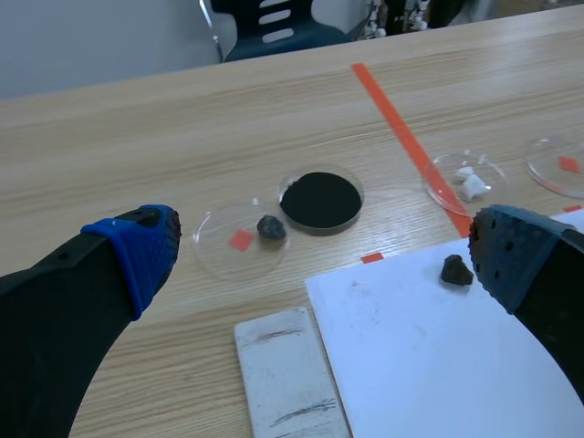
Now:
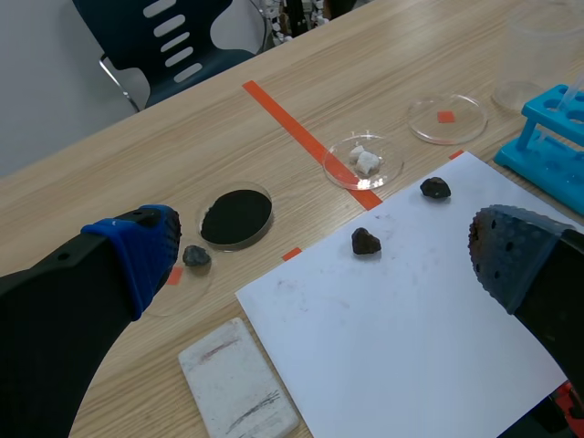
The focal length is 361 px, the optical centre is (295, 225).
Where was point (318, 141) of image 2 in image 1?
[422, 148]
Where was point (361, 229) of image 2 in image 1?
[458, 257]
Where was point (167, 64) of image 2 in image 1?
[261, 21]
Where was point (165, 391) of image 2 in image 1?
[211, 359]
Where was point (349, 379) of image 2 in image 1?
[412, 412]
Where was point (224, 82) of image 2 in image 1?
[333, 56]
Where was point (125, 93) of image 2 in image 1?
[215, 37]
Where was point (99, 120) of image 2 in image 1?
[178, 57]
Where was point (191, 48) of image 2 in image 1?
[288, 12]
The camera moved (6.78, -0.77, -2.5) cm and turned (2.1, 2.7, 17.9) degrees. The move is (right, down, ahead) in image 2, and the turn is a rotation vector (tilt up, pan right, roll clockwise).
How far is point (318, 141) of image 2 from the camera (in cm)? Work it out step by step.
Match in image 1: (422, 148)
Lens distortion: small
Without the rotation = (422, 148) rotated by (-2.1, -2.7, -17.9) degrees = (375, 131)
Disparity in x = 375 - 318 = 57 px
Pixels from centre = 375 - 295 = 80 px
Depth = (focal length * move right - pixels from centre * move ahead) / disparity = (361 * 6.78 - 80 * (-2.5)) / 57 = (2447.58 - (-200)) / 57 = 2647.58 / 57 = 46.4 cm
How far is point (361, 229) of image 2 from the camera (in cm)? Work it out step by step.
Match in image 1: (458, 257)
Lens distortion: small
Without the rotation = (458, 257) rotated by (-2.1, -2.7, -17.9) degrees = (442, 221)
Disparity in x = 442 - 361 = 81 px
Pixels from centre = 442 - 295 = 147 px
Depth = (focal length * move right - pixels from centre * move ahead) / disparity = (361 * 6.78 - 147 * (-2.5)) / 81 = (2447.58 - (-367.5)) / 81 = 2815.08 / 81 = 34.8 cm
